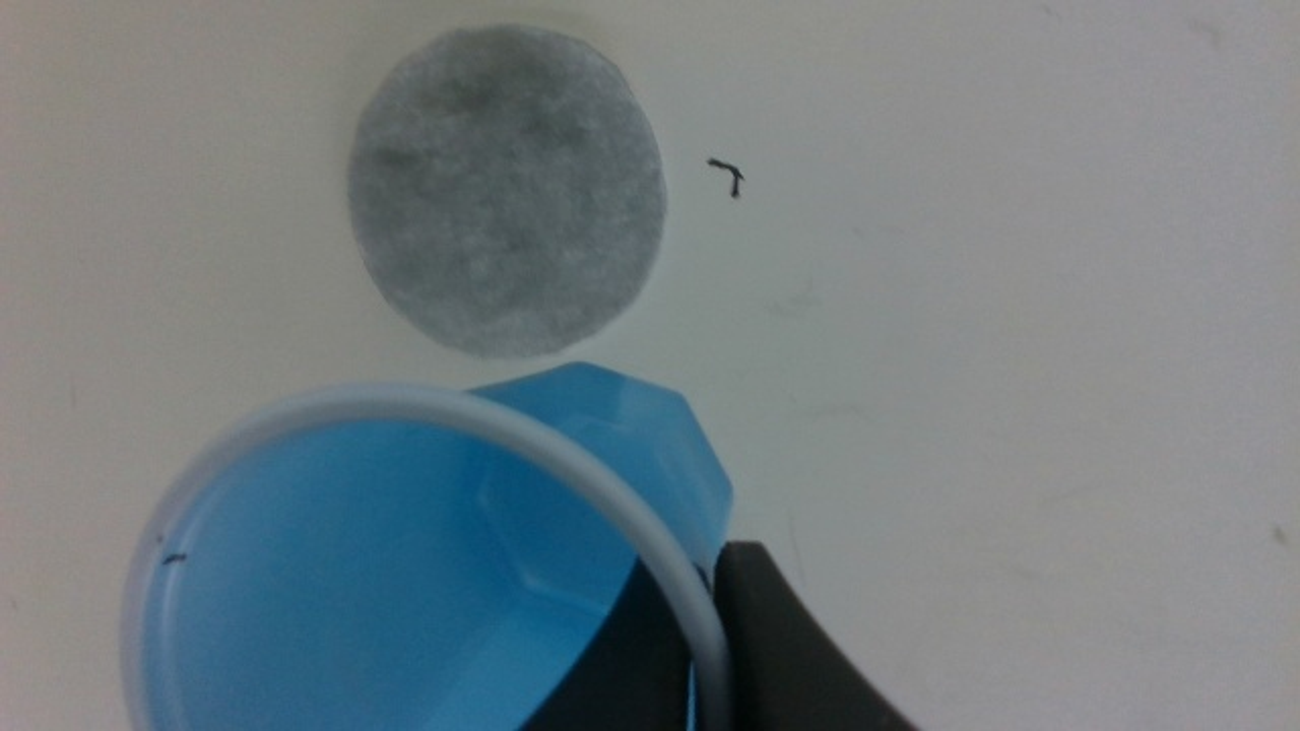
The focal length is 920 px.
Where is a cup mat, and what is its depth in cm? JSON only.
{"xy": [510, 187], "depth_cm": 24.5}
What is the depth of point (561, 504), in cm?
17.4
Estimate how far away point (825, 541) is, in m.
0.255
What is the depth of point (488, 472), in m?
0.177
